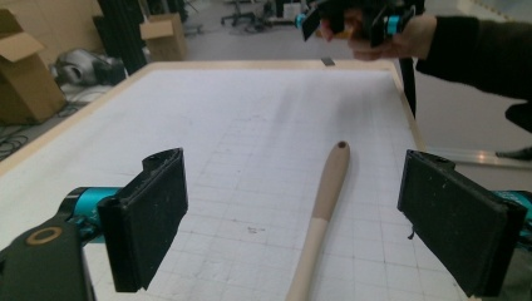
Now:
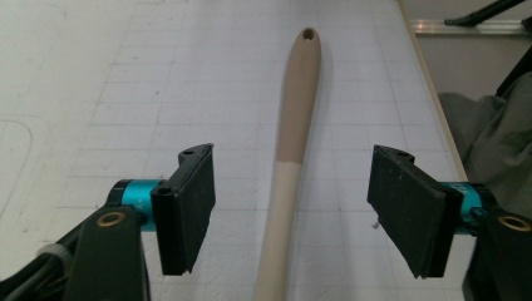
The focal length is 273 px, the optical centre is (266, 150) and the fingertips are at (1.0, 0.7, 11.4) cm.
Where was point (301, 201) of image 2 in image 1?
[326, 247]
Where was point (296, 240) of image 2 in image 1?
[320, 272]
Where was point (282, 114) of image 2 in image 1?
[319, 190]
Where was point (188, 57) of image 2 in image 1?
[261, 152]
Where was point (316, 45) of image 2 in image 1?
[347, 152]
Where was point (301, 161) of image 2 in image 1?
[329, 220]
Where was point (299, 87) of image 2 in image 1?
[331, 175]
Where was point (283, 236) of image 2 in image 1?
[310, 266]
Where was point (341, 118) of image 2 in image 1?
[361, 199]
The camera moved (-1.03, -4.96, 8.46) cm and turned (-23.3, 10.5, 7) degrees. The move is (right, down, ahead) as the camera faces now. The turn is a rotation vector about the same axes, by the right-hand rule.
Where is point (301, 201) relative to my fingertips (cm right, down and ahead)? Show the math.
Match in image 1: (326, 247)
Lens distortion: small
Without the rotation = (326, 247) rotated by (23.3, -10.5, -7) degrees = (277, 127)
Disparity in y = 127 - 201 = -74 px
Pixels from centre = 127 - 150 = -23 px
Depth = (focal length * move down - pixels from centre * move ahead) / disparity = (273 * (-4.96) - (-23) * 8.46) / (-74) = (-1354.08 - (-194.58)) / (-74) = -1159.5 / (-74) = 15.7 cm
Right of the camera = (x - centre x) * depth / focal length = (301 - 266) * 15.7 / 273 = 2.0 cm
Down from the camera = (y - centre y) * depth / focal length = (201 - 150) * 15.7 / 273 = 2.9 cm
From the fingertips = (right, down, depth) - fingertips = (2.0, 2.9, 15.7) - (1.0, 0.7, 11.4) = (1.0, 2.2, 4.3) cm
Between the fingers? no
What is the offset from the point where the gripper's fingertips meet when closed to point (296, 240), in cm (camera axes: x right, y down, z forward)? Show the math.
Match in image 1: (320, 272)
Lens distortion: small
Without the rotation = (320, 272) rotated by (23.3, -10.5, -7) degrees = (273, 149)
Disparity in y = 149 - 240 = -91 px
Pixels from centre = 149 - 150 = -1 px
Depth = (focal length * move down - pixels from centre * move ahead) / disparity = (273 * (-4.96) - (-1) * 8.46) / (-91) = (-1354.08 - (-8.46)) / (-91) = -1345.62 / (-91) = 14.8 cm
Right of the camera = (x - centre x) * depth / focal length = (296 - 266) * 14.8 / 273 = 1.6 cm
Down from the camera = (y - centre y) * depth / focal length = (240 - 150) * 14.8 / 273 = 4.9 cm
From the fingertips = (right, down, depth) - fingertips = (1.6, 4.9, 14.8) - (1.0, 0.7, 11.4) = (0.6, 4.2, 3.4) cm
Between the fingers? no
